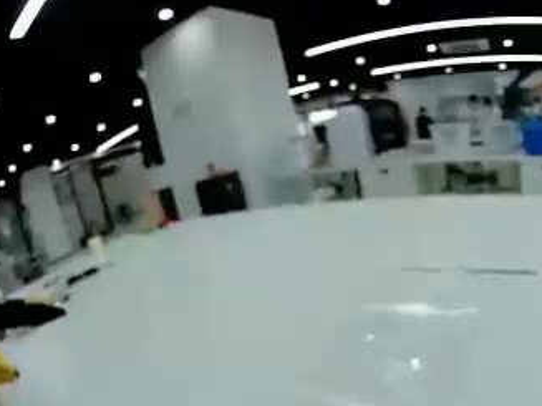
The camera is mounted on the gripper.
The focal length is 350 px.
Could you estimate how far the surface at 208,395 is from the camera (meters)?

0.330 meters

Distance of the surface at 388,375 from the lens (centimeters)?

29.8 centimeters

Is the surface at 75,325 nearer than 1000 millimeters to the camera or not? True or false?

True

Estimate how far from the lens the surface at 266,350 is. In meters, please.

0.390 meters

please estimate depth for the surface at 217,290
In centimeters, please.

59.6 centimeters

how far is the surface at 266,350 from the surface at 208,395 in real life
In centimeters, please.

9.2 centimeters

